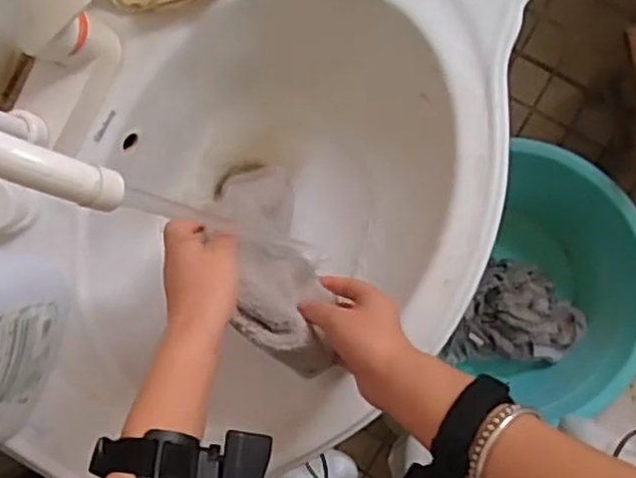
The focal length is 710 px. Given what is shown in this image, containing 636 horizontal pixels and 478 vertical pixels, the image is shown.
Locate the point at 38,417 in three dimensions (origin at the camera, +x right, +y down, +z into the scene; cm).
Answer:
(-24.7, 15.9, 61.5)

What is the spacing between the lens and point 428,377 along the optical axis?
425 mm

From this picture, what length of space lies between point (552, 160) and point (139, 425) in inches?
37.07

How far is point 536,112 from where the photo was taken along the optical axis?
1.369 m

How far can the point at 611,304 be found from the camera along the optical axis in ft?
3.847

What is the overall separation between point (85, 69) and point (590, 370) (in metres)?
0.942

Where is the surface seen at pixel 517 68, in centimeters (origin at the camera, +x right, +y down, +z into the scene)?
(38.4, -32.0, 140.2)

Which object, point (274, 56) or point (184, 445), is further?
point (274, 56)

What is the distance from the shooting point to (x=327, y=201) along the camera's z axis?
27.38 inches

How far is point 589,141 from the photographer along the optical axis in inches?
52.57

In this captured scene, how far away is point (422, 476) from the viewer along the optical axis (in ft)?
1.347

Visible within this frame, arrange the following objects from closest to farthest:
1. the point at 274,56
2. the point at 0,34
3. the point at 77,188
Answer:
the point at 77,188 → the point at 0,34 → the point at 274,56

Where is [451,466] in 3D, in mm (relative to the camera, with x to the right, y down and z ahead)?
(78, 133, 401)

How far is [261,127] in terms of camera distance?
2.330 feet

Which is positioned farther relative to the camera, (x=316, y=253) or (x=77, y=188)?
(x=316, y=253)

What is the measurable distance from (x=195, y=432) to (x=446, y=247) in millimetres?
266

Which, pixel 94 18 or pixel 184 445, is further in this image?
pixel 94 18

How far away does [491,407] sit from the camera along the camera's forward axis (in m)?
0.392

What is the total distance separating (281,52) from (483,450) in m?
0.420

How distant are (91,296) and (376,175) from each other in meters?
0.283

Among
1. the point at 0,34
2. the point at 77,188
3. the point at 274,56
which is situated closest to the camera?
the point at 77,188

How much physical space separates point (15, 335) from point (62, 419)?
0.111 metres

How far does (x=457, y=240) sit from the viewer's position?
22.68 inches
